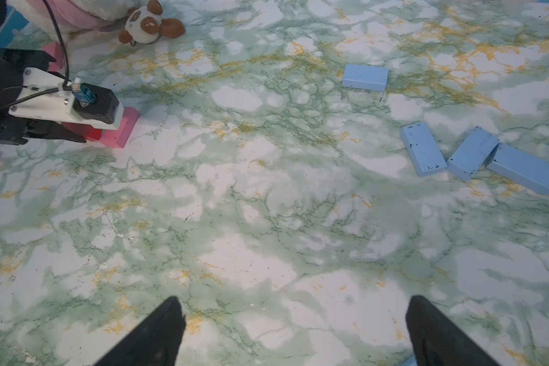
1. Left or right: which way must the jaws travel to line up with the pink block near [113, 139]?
Left.
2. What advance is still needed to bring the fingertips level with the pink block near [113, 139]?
Approximately 26.4 cm.
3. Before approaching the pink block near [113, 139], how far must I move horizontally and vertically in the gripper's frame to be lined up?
25.2 cm to the left, then 3.0 cm down.
